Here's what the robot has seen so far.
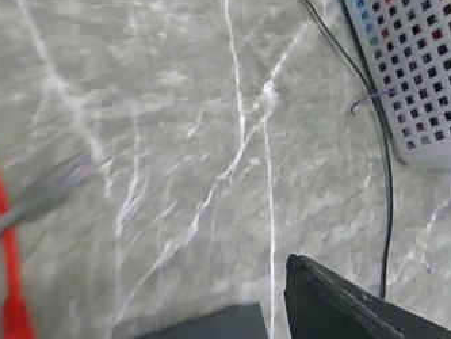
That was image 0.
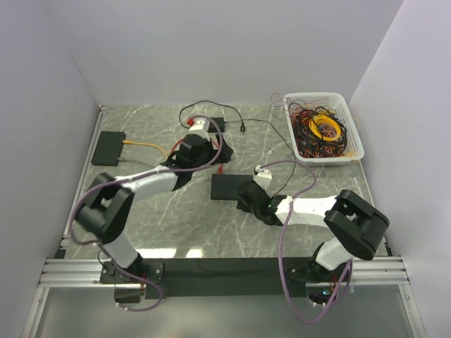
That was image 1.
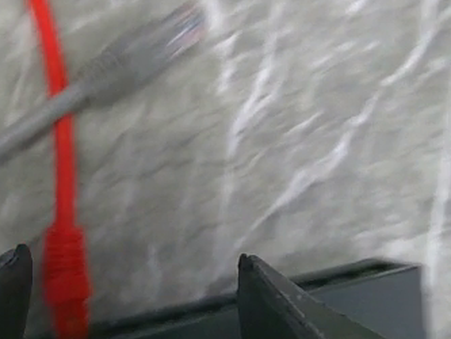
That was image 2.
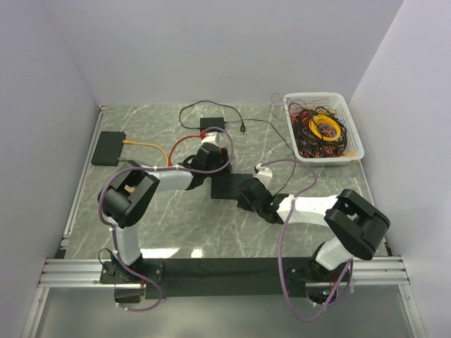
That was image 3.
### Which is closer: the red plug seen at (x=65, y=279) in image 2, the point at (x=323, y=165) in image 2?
Looks like the red plug seen at (x=65, y=279) in image 2.

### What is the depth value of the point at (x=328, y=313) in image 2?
Estimated at 10.1 cm.

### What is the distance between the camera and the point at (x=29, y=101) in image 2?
15.9 cm.

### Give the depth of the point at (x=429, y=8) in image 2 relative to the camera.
Maybe 24.4 cm.

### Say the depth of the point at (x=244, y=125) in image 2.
19.7 cm or so.

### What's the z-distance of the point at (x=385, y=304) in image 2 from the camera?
About 20.0 cm.

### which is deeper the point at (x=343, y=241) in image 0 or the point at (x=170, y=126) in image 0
The point at (x=343, y=241) in image 0 sits farther back.

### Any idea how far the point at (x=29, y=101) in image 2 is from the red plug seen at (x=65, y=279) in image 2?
It comes to 5.7 cm.

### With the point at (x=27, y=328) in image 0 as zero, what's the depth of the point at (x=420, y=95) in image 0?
That's about 15.9 cm.

